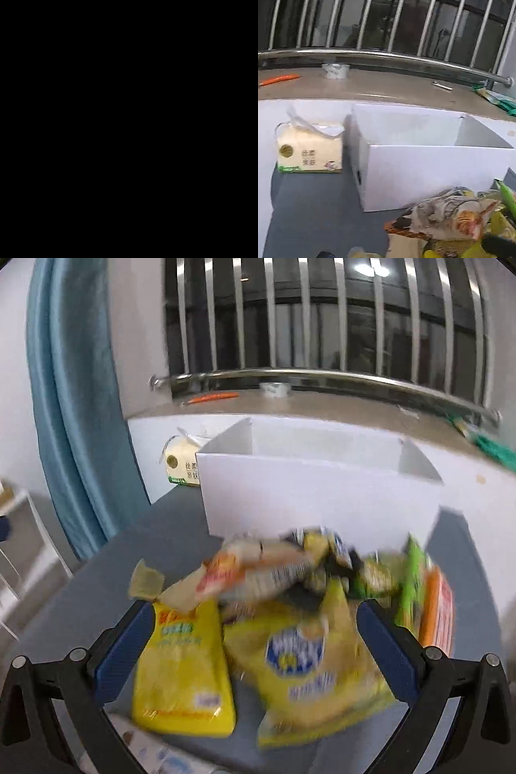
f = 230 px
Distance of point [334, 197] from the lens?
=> 0.379 m
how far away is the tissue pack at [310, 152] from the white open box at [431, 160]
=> 0.228 m
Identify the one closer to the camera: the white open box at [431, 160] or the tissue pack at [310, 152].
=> the white open box
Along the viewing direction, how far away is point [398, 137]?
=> 0.543 m
